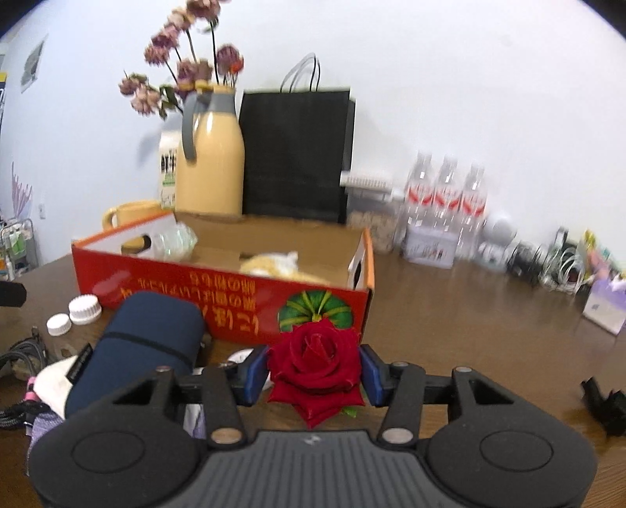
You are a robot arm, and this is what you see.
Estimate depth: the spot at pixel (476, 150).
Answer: 54.7 cm
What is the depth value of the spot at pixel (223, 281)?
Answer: 22.3 cm
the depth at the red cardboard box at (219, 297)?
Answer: 23.0 cm
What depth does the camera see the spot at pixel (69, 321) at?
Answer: 22.1 cm
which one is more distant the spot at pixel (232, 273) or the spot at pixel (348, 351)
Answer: the spot at pixel (232, 273)
